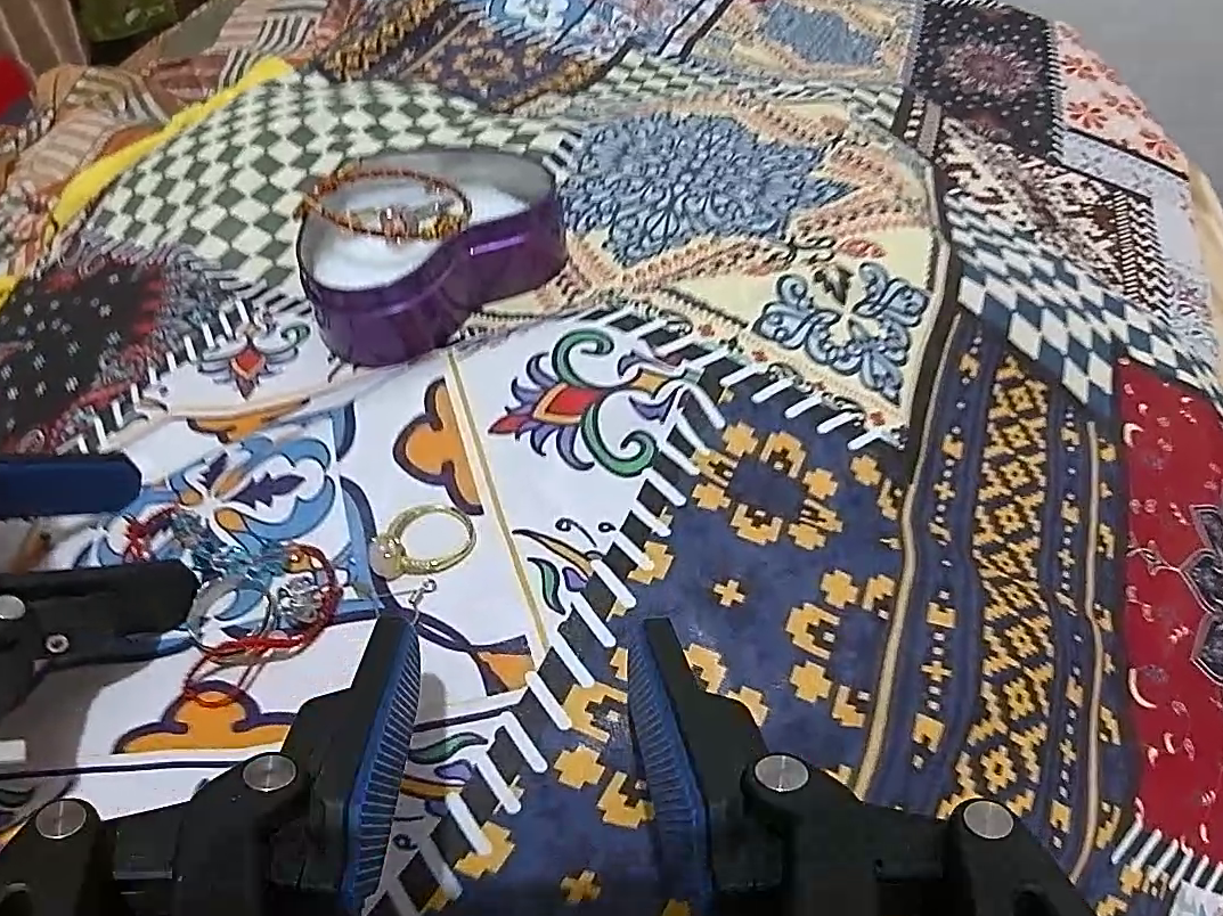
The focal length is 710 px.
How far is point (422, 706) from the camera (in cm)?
13.4
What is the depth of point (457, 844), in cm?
11.2
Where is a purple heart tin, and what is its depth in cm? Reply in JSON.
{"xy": [430, 274], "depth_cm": 22.4}
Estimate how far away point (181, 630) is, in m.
0.147
